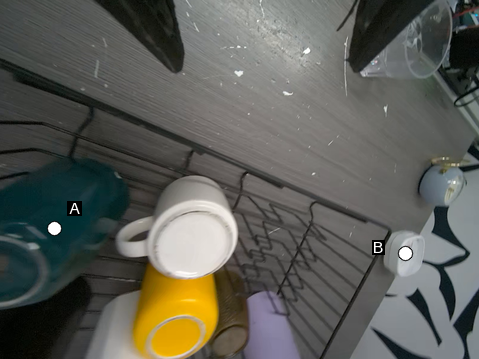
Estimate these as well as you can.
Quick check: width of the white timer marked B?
About 10.4 centimetres across.
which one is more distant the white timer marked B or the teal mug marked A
The white timer is deeper.
